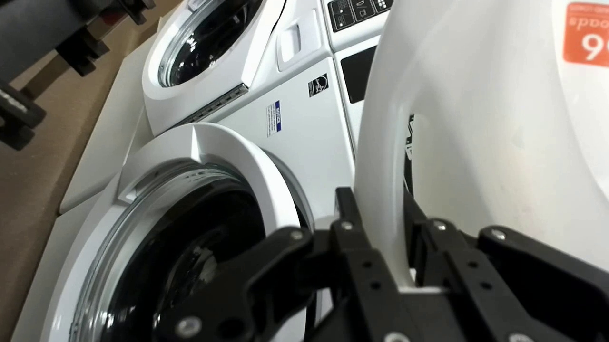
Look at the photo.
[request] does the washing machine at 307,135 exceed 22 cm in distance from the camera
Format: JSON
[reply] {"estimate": true}
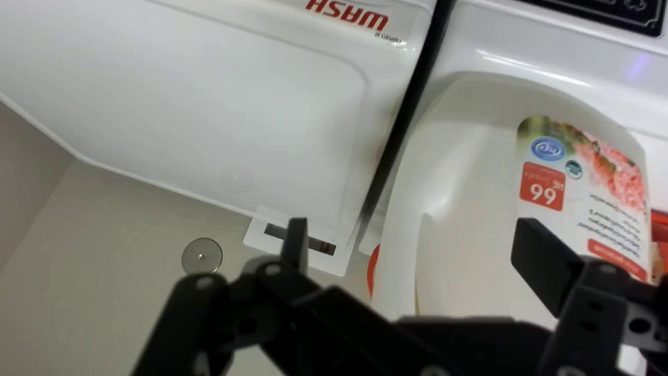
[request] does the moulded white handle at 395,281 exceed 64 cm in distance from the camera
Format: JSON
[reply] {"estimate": false}
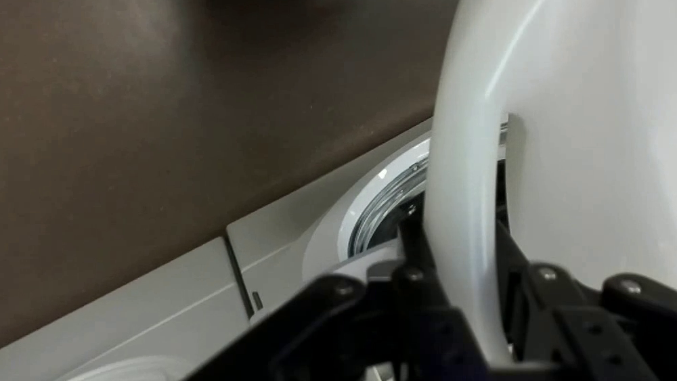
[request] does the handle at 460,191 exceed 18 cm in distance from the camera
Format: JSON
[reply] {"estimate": false}
